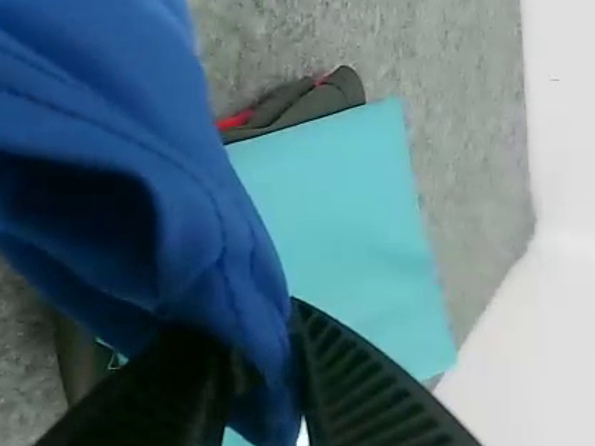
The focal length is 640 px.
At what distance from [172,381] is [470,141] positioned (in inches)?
16.82

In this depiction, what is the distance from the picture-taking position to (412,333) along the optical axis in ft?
0.988

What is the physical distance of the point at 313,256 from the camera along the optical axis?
0.926 ft

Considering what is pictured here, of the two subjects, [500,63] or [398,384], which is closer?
[398,384]

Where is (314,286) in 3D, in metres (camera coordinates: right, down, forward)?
(0.008, 0.028, 0.286)

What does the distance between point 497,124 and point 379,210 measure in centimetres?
27.2

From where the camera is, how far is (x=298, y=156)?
0.863ft

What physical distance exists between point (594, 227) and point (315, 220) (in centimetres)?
37.2

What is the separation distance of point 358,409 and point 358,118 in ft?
0.630

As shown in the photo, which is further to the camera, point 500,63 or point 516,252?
point 516,252

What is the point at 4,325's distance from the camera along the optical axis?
0.812 feet

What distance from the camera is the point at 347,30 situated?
346 mm

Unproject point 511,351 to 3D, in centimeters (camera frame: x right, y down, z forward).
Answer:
(17.5, 10.5, 52.6)

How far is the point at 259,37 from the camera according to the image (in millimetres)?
298

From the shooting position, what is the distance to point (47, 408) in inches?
10.88

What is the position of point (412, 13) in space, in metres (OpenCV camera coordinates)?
(0.071, -0.129, 0.389)

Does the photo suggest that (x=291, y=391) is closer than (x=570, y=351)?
Yes

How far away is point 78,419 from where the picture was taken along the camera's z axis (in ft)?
0.312

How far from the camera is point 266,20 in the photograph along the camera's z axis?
298 mm

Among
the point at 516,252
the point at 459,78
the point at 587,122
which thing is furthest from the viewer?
the point at 516,252

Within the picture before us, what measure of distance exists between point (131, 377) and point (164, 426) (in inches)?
0.54

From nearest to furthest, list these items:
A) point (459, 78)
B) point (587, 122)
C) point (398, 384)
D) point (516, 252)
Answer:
1. point (398, 384)
2. point (459, 78)
3. point (587, 122)
4. point (516, 252)

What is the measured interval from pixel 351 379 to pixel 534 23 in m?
0.450
